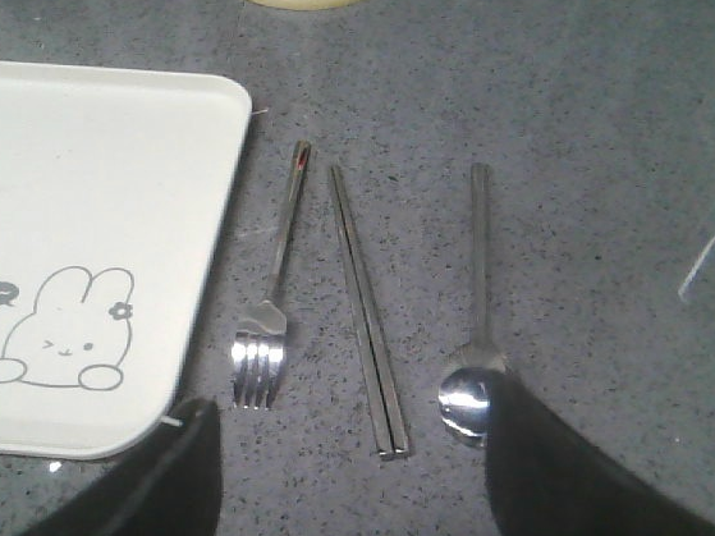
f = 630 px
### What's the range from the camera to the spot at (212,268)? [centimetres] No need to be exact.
Around 34 centimetres.

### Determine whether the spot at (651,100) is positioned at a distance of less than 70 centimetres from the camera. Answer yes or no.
yes

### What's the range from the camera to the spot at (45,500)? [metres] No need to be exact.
About 0.26 metres.

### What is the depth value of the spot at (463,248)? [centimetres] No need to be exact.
35 centimetres from the camera.

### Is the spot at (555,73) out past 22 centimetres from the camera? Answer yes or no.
yes

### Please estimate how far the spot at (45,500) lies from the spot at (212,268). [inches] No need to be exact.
~5 inches

